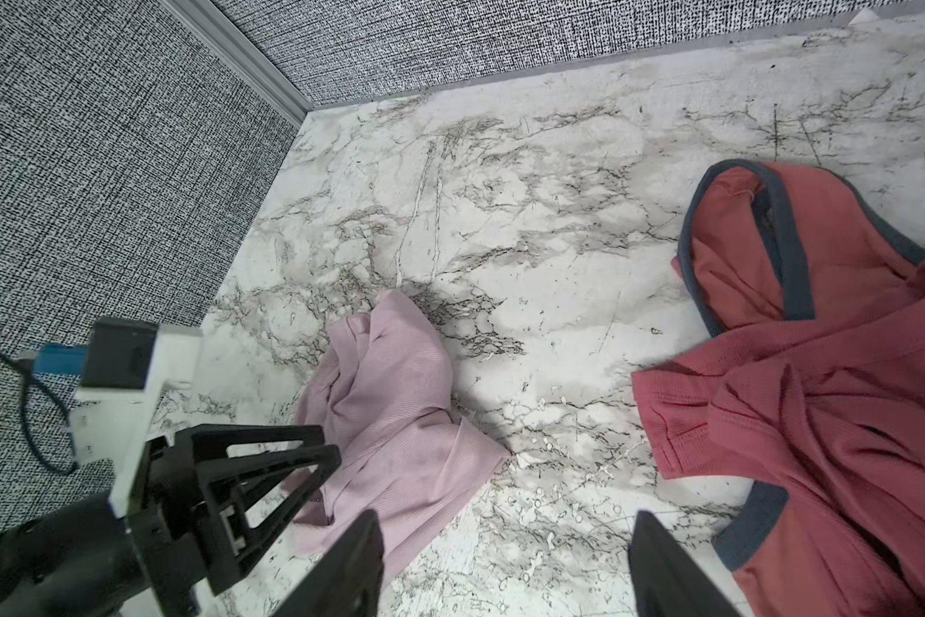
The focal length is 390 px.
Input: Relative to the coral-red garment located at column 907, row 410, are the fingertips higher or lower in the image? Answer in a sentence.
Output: The fingertips are lower in the image.
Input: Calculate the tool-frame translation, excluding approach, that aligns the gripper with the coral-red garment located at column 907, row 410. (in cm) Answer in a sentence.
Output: The alignment correction needed for the coral-red garment located at column 907, row 410 in the gripper's frame is 19.0 cm right and 3.5 cm down.
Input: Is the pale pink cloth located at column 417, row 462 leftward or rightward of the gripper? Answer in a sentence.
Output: In the photo, the pale pink cloth located at column 417, row 462 is found to the left of the gripper.
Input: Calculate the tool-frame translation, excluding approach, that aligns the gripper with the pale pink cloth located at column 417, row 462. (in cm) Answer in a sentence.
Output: Aligning the claw with the pale pink cloth located at column 417, row 462 in gripper coordinates takes 6.7 cm left and 14.3 cm down.
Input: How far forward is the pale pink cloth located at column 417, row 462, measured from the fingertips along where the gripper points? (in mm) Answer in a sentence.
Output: The approach-axis offset between the TCP and the pale pink cloth located at column 417, row 462 is 157 mm.
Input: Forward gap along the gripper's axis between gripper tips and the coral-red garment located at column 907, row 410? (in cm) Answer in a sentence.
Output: The axial distance from the jaws to the coral-red garment located at column 907, row 410 is 8.1 cm.
